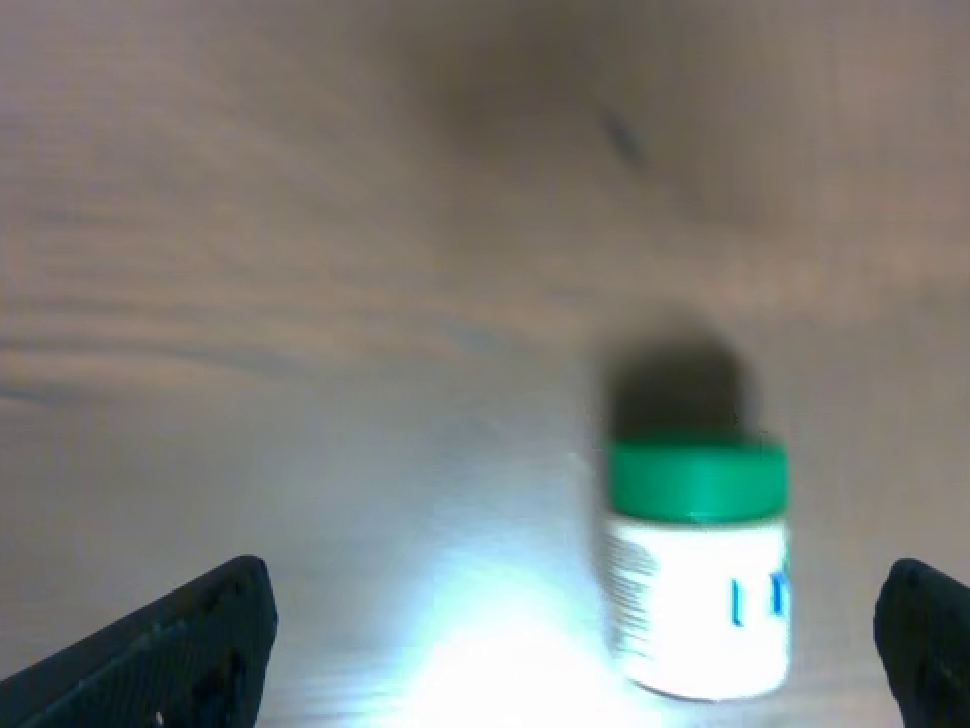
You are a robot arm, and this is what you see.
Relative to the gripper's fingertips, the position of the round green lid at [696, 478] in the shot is higher.
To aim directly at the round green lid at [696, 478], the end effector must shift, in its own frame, down.
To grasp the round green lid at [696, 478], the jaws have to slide right.
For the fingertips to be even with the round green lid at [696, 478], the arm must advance 10.0 centimetres.
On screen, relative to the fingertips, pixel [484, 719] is lower.
